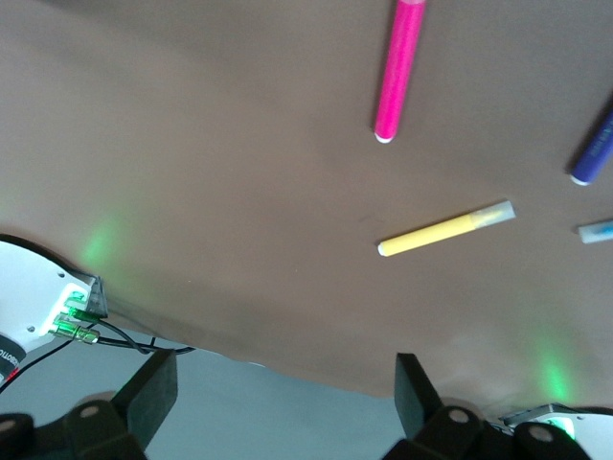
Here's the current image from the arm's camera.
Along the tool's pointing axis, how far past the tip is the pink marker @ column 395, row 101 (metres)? 0.104 metres.
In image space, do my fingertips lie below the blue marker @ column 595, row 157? Yes.
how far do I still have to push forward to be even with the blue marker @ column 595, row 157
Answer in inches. 4.4 inches.
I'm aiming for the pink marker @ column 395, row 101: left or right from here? Right.
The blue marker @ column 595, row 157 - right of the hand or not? Yes.
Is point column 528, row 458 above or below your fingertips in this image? Below.
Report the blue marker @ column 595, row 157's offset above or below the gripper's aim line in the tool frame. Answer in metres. Up 0.108 metres.
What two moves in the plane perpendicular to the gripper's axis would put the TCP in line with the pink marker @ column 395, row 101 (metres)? Right 0.069 metres; up 0.145 metres.
